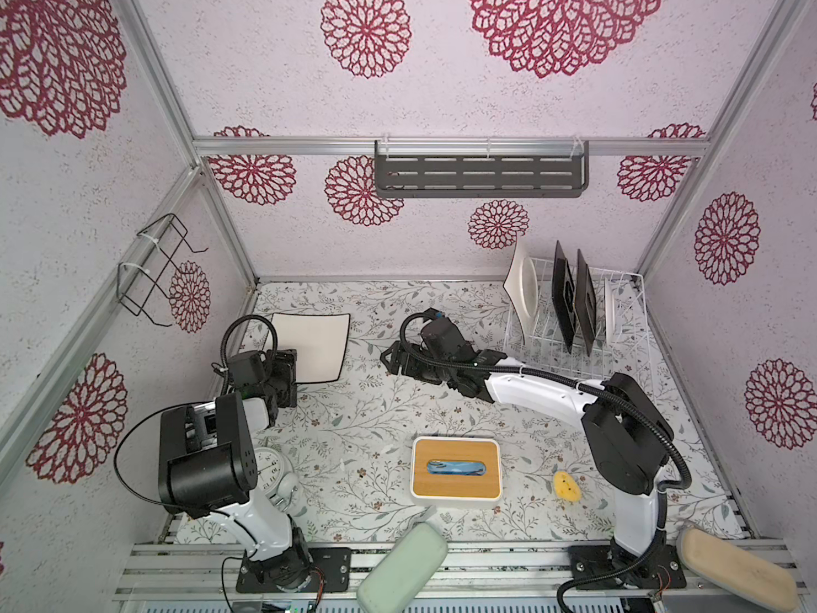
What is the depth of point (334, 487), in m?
0.857
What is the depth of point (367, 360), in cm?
105.8
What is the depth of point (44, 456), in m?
0.602
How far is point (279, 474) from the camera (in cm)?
82.0
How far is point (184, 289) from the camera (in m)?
0.948
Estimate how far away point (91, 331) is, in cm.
64.3
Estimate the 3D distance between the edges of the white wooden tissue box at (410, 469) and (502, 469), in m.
0.186
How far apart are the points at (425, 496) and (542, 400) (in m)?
0.349
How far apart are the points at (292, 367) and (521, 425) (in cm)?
52.9
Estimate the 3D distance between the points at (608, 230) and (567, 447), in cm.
62.4
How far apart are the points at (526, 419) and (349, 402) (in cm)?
41.9
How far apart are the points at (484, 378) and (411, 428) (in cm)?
35.1
